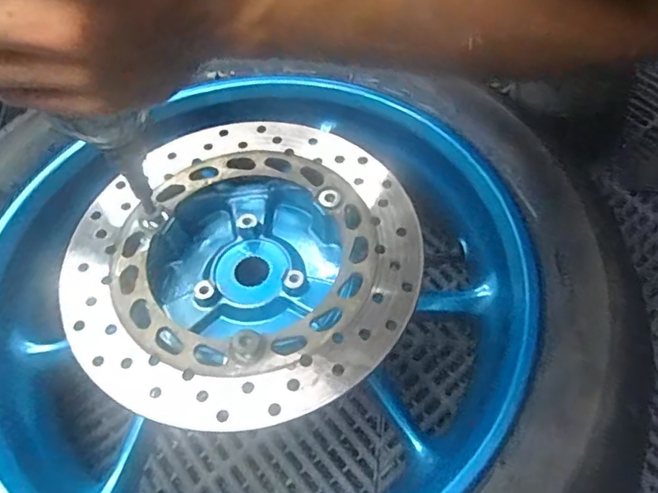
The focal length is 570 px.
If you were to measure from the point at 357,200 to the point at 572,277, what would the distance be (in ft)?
0.490

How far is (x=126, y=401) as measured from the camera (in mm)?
321

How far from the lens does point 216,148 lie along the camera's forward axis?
421 mm

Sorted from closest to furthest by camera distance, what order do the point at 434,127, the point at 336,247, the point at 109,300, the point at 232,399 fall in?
the point at 232,399, the point at 109,300, the point at 336,247, the point at 434,127

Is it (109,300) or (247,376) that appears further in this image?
(109,300)

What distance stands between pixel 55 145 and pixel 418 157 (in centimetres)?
28.7

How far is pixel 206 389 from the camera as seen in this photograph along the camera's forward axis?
32.2cm

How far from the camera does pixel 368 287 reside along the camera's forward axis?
1.151 feet

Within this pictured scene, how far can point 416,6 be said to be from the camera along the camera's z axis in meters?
0.290

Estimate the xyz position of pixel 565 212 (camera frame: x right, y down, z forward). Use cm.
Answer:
(16.4, -2.4, 38.9)

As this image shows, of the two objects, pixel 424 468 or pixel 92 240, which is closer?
pixel 424 468

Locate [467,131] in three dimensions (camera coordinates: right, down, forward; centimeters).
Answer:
(10.7, -8.9, 43.6)

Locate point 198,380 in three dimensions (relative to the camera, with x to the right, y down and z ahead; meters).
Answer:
(-0.072, 0.075, 0.324)

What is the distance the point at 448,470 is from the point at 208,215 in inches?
9.38

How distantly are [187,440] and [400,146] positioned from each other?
294 millimetres

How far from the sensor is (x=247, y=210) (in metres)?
0.423

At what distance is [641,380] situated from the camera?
1.119 ft

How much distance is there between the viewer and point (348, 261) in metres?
0.361

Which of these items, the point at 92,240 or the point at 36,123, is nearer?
the point at 92,240

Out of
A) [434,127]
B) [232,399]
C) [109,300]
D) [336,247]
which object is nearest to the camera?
[232,399]

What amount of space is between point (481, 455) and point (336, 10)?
0.248 meters

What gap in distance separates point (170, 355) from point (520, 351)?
21.0cm

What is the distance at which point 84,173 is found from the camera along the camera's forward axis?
0.463 meters
